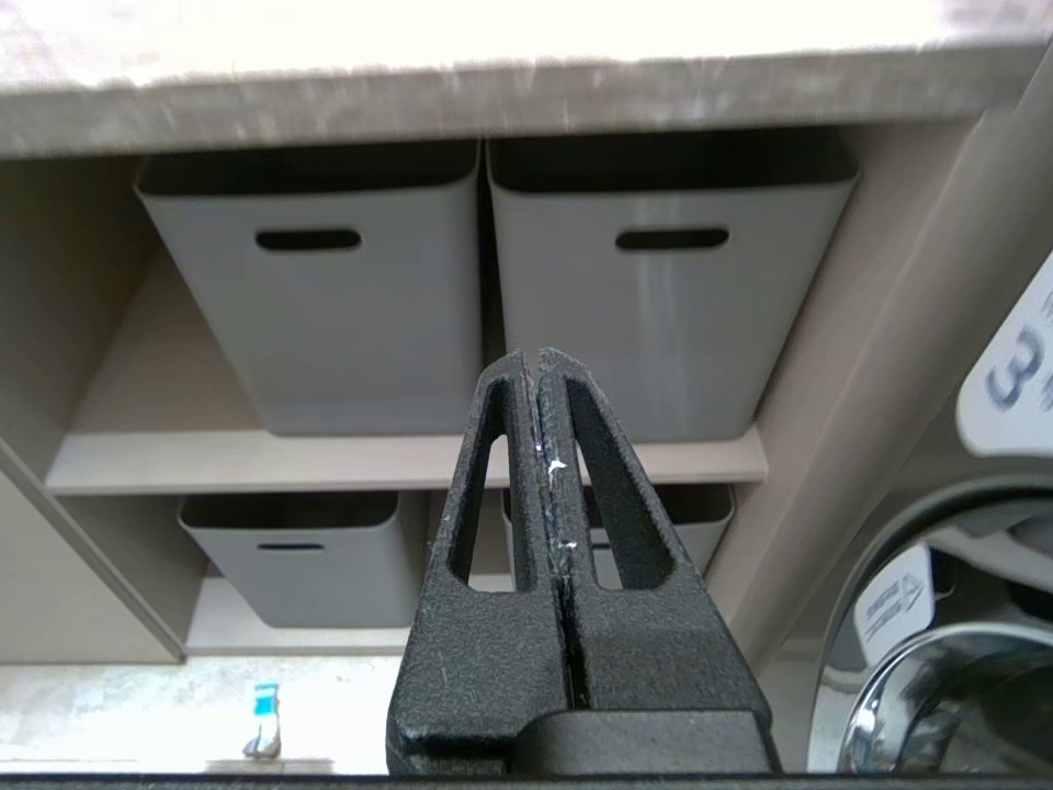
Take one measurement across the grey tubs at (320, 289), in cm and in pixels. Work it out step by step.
True size ~ 23.3 cm
Endpoints: (192, 293), (479, 286)
Size in the image = sqrt((479 - 192)**2 + (293 - 286)**2) = 287 px
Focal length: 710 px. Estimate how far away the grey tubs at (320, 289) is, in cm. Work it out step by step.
Distance = focal length * true size / size in the image = 710 * 23.3 / 287 = 57.6 cm
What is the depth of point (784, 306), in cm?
55.7
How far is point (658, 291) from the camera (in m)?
0.54
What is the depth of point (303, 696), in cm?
100.3
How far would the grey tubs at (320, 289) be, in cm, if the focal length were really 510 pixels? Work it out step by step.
Distance = focal length * true size / size in the image = 510 * 23.3 / 287 = 41.4 cm
